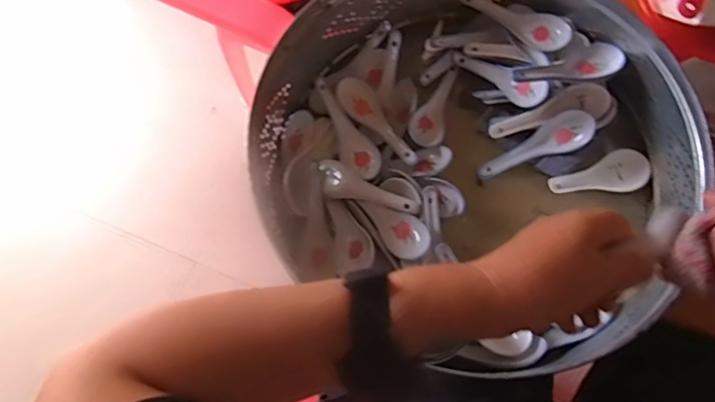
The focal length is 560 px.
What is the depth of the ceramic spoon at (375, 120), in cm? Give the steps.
Opposite edges: (347, 77), (410, 165)
True span across the line of sight ≈ 11.5 cm
Span in the image = √((410 - 347)² + (165 - 77)²) = 108 px
Depth = focal length · true span / span in the image = 560 · 11.5 / 108 = 59.6 cm
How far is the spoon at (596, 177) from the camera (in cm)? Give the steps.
Opposite edges: (547, 180), (650, 178)
True span across the line of sight ≈ 10.6 cm
Span in the image = √((650 - 547)² + (180 - 178)²) = 103 px
Depth = focal length · true span / span in the image = 560 · 10.6 / 103 = 57.6 cm
